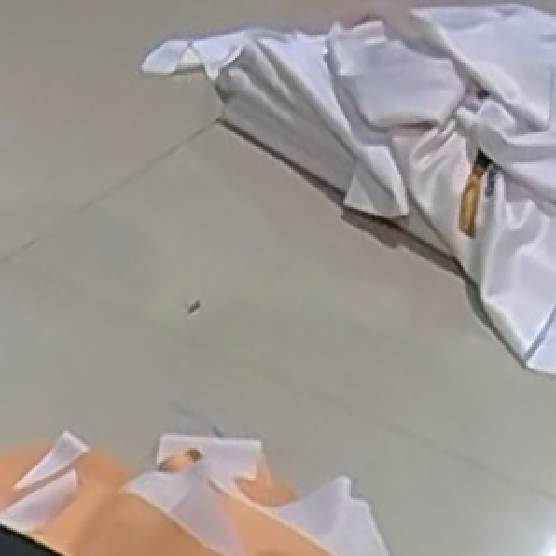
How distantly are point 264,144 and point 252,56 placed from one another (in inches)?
3.06

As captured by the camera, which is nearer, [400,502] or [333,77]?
[400,502]

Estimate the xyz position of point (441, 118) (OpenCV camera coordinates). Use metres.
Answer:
(0.128, -0.125, 0.978)

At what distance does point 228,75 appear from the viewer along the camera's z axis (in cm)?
111.1

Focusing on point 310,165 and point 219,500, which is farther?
point 310,165

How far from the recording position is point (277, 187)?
109.2 centimetres

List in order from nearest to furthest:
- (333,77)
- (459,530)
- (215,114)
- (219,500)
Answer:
(219,500) < (459,530) < (333,77) < (215,114)

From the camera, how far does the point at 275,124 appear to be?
3.536ft

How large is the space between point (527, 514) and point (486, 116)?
32.0 cm

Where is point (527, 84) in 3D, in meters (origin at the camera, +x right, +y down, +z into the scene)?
(0.194, -0.150, 0.972)

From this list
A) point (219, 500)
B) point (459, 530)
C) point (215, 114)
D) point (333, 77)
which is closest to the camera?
point (219, 500)

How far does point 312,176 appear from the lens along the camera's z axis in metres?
1.060

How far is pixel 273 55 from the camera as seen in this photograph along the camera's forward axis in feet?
3.539

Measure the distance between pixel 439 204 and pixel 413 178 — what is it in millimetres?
30

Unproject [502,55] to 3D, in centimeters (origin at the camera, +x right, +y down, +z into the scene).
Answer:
(18.2, -18.0, 100.7)

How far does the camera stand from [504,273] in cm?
94.1

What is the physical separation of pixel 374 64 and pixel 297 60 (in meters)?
0.078

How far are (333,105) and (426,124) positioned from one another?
0.090 m

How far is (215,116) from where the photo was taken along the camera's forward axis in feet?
3.762

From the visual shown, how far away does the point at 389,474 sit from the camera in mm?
867

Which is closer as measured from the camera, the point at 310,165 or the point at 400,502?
the point at 400,502

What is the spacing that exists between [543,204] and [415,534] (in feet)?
0.910

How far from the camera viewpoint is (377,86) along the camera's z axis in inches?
39.14
